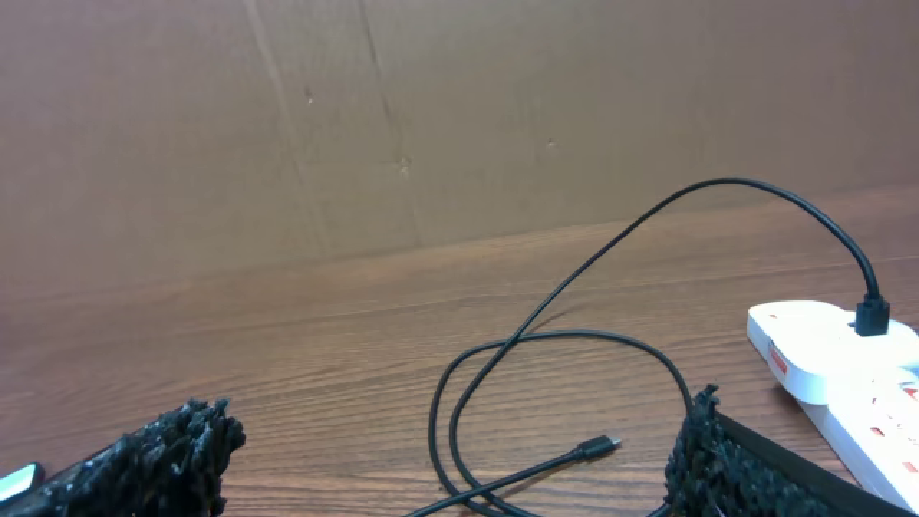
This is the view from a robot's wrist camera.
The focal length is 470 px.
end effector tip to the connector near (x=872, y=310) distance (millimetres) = 283
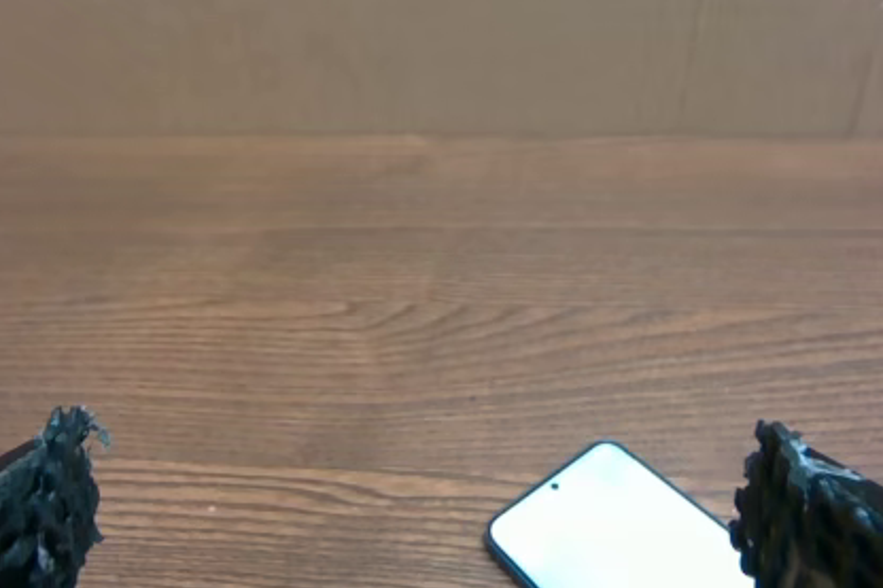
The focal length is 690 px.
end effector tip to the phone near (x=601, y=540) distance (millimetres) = 199
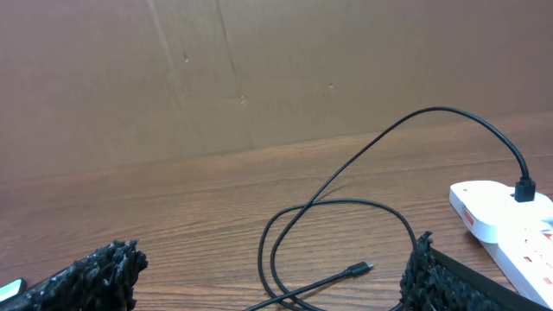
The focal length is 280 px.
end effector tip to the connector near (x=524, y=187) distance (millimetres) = 283
